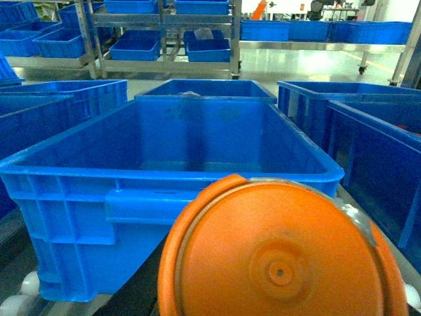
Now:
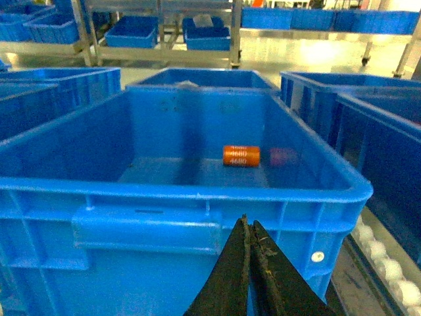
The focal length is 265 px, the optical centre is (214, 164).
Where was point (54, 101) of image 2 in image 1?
[69, 111]
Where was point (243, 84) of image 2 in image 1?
[242, 93]
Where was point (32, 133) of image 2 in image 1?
[62, 135]
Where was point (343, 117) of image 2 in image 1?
[334, 121]
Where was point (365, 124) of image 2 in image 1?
[353, 126]
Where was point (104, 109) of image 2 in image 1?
[118, 116]
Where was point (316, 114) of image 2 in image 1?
[310, 119]
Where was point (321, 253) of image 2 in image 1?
hidden
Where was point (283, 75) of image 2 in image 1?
[280, 84]
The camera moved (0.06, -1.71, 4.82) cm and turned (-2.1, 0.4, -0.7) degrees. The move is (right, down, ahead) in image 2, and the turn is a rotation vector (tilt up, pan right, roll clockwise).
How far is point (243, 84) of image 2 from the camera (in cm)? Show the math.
In image 1: (242, 93)
Lens distortion: small
With the camera's turn undone = (242, 93) rotated by (2.1, -0.4, 0.7) degrees = (241, 83)
Parallax in x = 241 - 243 = -2 px, too small to triangulate
Depth: about 99.3 cm
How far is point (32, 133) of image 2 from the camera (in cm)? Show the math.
In image 1: (62, 135)
Lens distortion: small
With the camera's turn undone = (62, 135) rotated by (2.1, -0.4, 0.7) degrees = (59, 123)
Parallax in x = 59 - 32 = 27 px
Pixels from centre = 59 - 214 = -155 px
Depth = (focal length * move right - pixels from centre * move ahead) / parallax = (265 * 0.06 - (-155) * 4.82) / 27 = (15.9 - (-747.1)) / 27 = 763 / 27 = 28.3 cm
